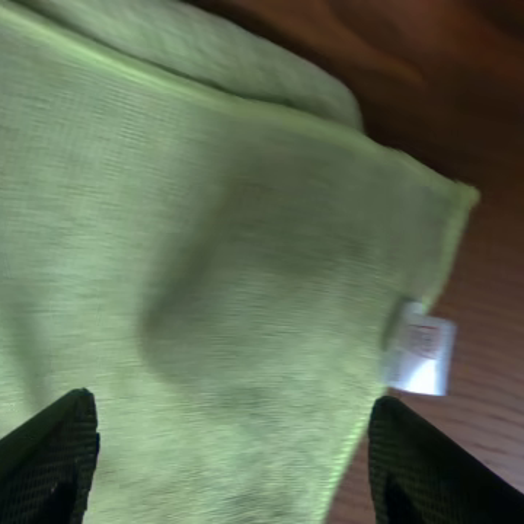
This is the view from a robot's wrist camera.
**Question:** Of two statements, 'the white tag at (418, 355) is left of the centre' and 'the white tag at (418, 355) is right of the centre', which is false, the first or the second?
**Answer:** The first.

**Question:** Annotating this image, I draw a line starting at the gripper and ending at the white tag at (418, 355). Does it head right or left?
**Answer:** Right.

